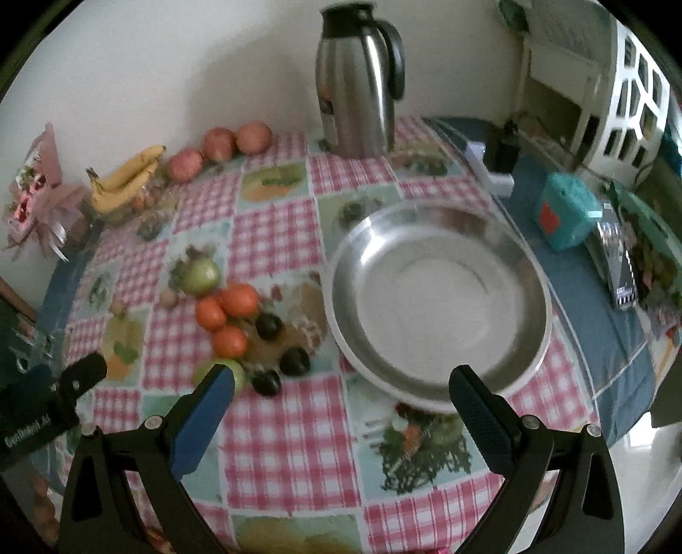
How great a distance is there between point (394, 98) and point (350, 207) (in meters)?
0.168

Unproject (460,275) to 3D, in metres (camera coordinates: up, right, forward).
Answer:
(0.019, 0.131, 0.262)

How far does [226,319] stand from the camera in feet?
0.836

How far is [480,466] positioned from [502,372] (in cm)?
8.7

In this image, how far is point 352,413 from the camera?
20.6cm

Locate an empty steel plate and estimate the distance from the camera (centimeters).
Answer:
(438,307), 24.8 centimeters

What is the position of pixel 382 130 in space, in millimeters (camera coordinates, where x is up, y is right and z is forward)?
(259, 69, 355)

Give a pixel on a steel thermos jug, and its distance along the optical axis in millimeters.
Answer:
[357,80], 283 millimeters

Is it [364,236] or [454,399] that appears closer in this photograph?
[454,399]

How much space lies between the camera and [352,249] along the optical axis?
0.874 feet

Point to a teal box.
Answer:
[564, 217]

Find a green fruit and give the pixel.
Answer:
[238,373]

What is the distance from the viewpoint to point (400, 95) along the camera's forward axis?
269 millimetres

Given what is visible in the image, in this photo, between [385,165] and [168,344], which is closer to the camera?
[168,344]

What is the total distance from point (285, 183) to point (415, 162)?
208 millimetres

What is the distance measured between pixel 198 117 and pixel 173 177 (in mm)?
138

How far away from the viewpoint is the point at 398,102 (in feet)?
1.433

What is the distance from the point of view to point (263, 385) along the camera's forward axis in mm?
211

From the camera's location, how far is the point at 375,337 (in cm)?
23.8

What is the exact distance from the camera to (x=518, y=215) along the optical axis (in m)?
0.298

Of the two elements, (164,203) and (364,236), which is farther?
(164,203)
